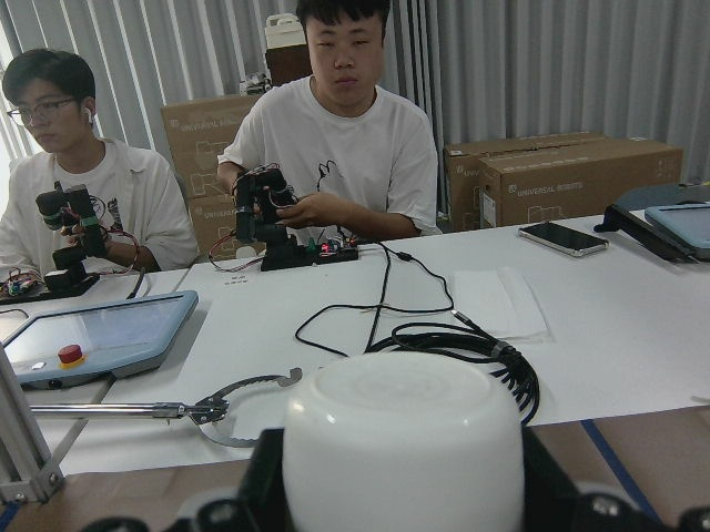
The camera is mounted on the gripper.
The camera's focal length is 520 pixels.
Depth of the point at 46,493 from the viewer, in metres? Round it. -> approximately 0.42 metres
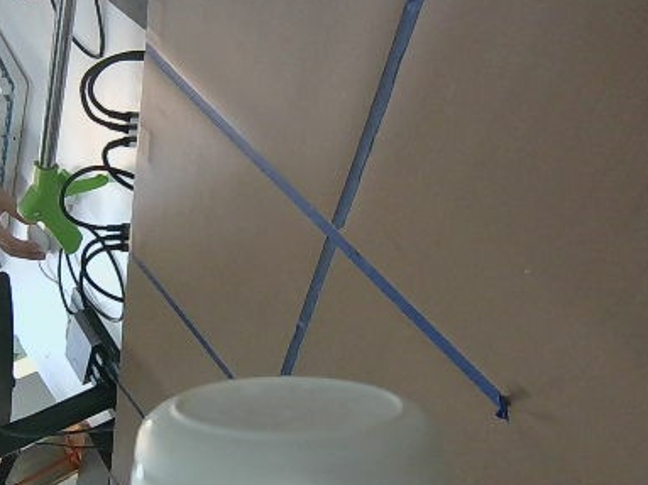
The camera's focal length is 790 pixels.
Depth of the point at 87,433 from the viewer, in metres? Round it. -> approximately 1.18 metres
